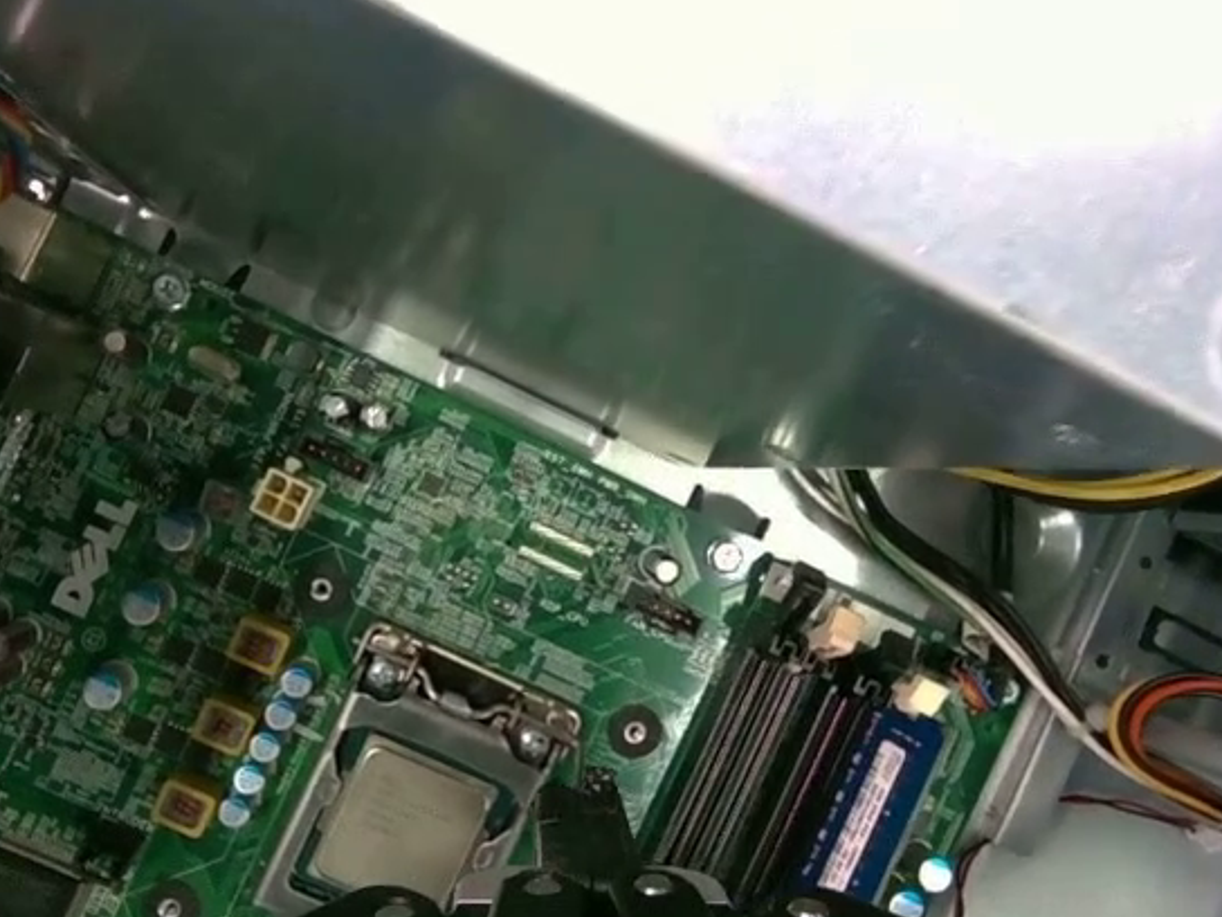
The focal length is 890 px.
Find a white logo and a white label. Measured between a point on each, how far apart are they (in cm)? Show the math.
White logo: at (90, 560), depth ≈ 18.8 cm
White label: at (854, 837), depth ≈ 18.0 cm
Gap across the image ≈ 16.9 cm
Depth gap = 18.8 − 18.0 = 0.8 cm
Total distance = √(gap across the image² + depth gap²) = √(16.9² + 0.8²) = 16.9 cm
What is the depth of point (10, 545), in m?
0.187
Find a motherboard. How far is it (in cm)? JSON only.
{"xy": [281, 619], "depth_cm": 19.1}
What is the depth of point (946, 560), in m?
0.201
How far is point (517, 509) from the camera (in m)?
0.196
